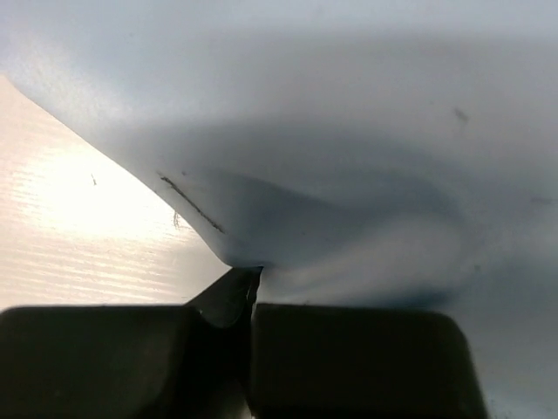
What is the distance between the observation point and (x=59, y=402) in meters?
0.03

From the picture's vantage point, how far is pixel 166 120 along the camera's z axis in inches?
5.94

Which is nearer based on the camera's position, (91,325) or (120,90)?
(91,325)

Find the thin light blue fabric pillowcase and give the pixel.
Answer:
(349, 157)

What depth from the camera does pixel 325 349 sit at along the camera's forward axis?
1.21 inches

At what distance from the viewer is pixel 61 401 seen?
0.092 feet

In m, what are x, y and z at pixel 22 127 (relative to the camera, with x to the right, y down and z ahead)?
(-0.117, -0.038, 0.155)

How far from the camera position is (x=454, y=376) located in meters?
0.03

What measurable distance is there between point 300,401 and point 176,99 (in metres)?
0.15

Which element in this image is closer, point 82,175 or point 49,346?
point 49,346

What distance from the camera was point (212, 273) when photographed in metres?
0.17

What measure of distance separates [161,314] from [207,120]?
0.426 feet

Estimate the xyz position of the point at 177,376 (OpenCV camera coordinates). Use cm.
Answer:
(-1.1, 1.7, 3.5)

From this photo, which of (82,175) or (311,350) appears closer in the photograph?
(311,350)

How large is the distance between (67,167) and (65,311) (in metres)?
0.15

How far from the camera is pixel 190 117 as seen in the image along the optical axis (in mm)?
151

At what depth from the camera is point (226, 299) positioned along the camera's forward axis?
0.278 feet

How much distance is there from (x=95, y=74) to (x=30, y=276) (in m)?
0.10
